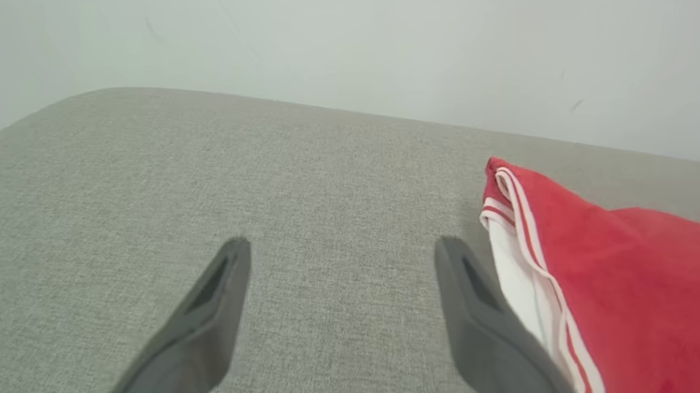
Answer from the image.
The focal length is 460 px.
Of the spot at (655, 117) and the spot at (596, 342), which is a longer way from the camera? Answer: That would be the spot at (655, 117).
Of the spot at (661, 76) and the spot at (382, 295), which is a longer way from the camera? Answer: That would be the spot at (661, 76).
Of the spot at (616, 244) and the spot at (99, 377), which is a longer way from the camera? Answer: That would be the spot at (616, 244).
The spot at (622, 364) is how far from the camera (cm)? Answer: Somewhere near 18.8 centimetres.
